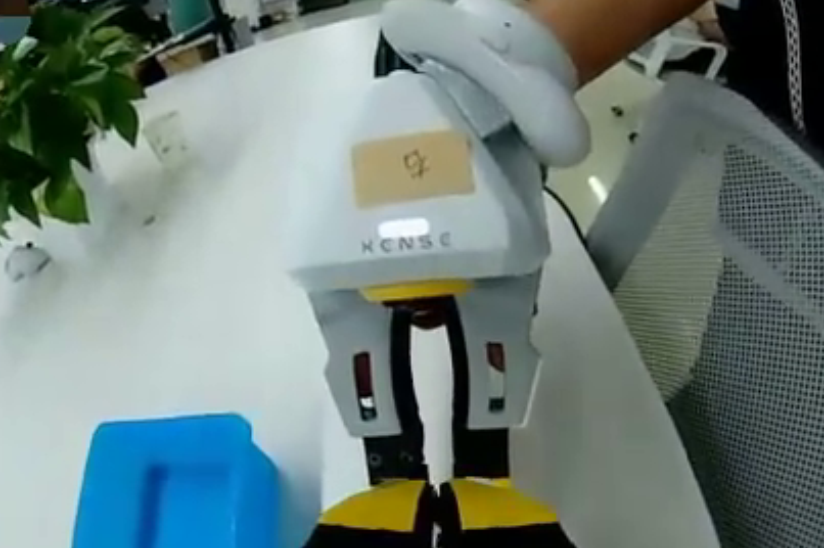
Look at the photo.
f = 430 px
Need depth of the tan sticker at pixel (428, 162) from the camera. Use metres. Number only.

0.088

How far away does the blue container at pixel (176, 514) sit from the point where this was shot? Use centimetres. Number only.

21.0

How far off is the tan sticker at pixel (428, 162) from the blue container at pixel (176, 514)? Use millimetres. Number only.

265

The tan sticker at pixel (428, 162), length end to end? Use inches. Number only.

1.0

